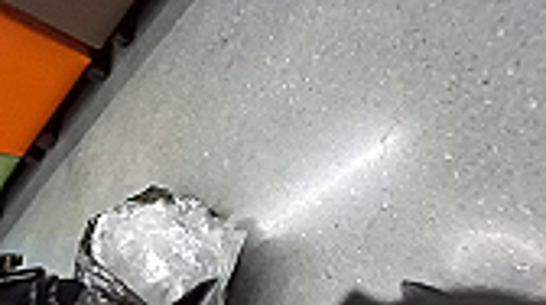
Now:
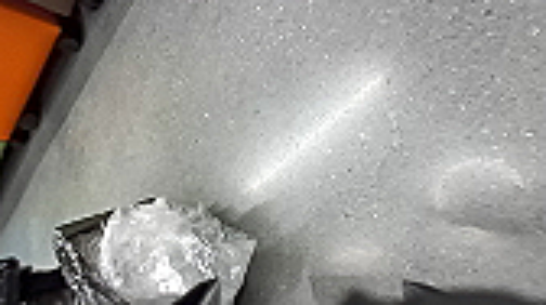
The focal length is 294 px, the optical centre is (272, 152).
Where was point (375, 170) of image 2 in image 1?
[362, 229]
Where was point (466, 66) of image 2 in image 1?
[462, 132]
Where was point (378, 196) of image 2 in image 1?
[363, 259]
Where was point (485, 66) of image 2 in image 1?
[482, 134]
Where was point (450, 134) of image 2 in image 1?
[442, 201]
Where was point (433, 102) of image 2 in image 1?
[426, 165]
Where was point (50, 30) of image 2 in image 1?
[80, 59]
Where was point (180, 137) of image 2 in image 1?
[177, 172]
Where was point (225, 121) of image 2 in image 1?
[222, 161]
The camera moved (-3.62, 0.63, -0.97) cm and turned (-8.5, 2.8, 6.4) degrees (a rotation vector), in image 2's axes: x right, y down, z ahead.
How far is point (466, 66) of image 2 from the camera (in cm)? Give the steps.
Match in image 1: (462, 132)
Lens distortion: small
Corrected for the turn = (462, 132) rotated by (8.5, -2.8, -6.4) degrees = (441, 68)
Disparity in x = 441 - 466 = -25 px
Pixels from centre = 441 - 272 = 169 px
Depth = (focal length · move right - pixels from centre · move ahead) / disparity = (294 · (-3.62) - 169 · (-0.97)) / (-25) = (-1064.28 - (-163.93)) / (-25) = -900.35 / (-25) = 36.0 cm
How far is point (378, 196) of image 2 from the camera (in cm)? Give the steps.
Match in image 1: (363, 259)
Lens distortion: small
Corrected for the turn = (363, 259) rotated by (8.5, -2.8, -6.4) degrees = (353, 201)
Disparity in x = 353 - 378 = -25 px
Pixels from centre = 353 - 272 = 81 px
Depth = (focal length · move right - pixels from centre · move ahead) / disparity = (294 · (-3.62) - 81 · (-0.97)) / (-25) = (-1064.28 - (-78.57)) / (-25) = -985.71 / (-25) = 39.4 cm
